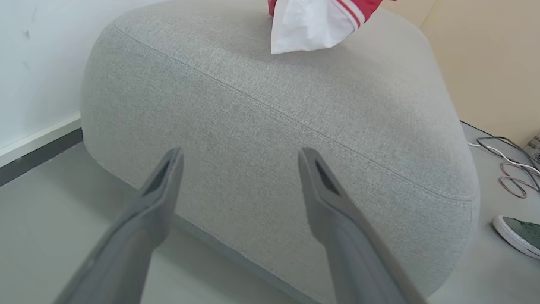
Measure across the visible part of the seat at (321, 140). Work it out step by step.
True size ~ 50.5 cm
Opposite edges: (123, 14), (472, 236)
Apparent size = sqrt((472 - 123)**2 + (236 - 14)**2) = 414 px
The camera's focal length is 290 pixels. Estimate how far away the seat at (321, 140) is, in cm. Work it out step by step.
Depth = focal length * true size / apparent size = 290 * 50.5 / 414 = 35.4 cm
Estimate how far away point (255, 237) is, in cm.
37.4
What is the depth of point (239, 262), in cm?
43.5
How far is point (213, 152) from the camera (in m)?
0.345
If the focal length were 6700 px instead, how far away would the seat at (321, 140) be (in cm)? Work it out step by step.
Depth = focal length * true size / apparent size = 6700 * 50.5 / 414 = 817.3 cm
